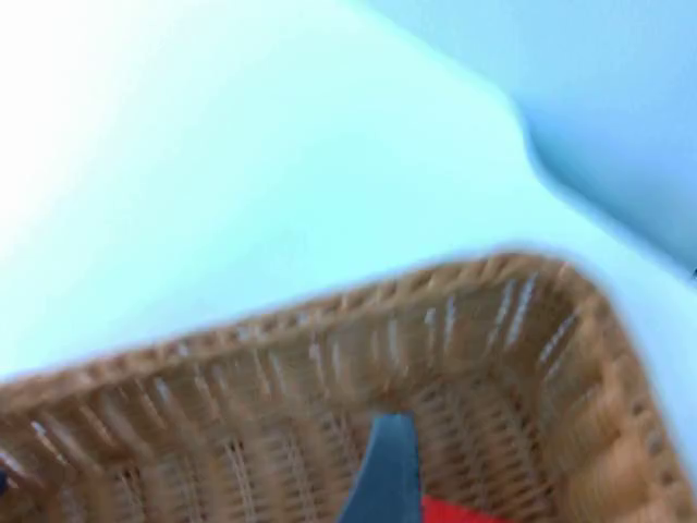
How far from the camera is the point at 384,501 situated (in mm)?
86

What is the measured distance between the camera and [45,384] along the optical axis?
26.4 cm

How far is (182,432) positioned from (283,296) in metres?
0.086

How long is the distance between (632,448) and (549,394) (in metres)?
0.048

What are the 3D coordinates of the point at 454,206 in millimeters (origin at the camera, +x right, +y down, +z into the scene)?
(58, -40, 358)

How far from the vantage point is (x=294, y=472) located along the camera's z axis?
294mm

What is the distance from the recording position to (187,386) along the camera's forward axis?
0.273 metres

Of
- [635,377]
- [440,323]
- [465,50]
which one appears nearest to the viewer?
[635,377]

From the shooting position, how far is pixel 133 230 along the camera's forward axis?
0.367 meters

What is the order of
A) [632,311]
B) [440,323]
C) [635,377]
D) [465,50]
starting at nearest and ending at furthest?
1. [635,377]
2. [440,323]
3. [632,311]
4. [465,50]

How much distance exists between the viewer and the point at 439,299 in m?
0.269

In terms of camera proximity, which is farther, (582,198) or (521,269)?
(582,198)

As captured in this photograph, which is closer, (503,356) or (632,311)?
(503,356)

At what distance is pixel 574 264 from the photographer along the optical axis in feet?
0.882

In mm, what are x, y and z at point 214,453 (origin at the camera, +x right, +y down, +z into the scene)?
(-60, 78, 299)

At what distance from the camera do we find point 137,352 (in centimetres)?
26.6

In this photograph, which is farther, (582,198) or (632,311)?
(582,198)

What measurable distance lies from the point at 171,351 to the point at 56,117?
0.713 feet

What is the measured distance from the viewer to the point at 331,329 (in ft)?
0.880

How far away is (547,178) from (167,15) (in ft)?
0.864

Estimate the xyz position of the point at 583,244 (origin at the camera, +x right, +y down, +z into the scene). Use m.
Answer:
(0.121, -0.018, 0.342)

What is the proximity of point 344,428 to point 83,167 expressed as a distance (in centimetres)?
22.0

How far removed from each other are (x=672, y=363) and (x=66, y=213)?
32.5 cm
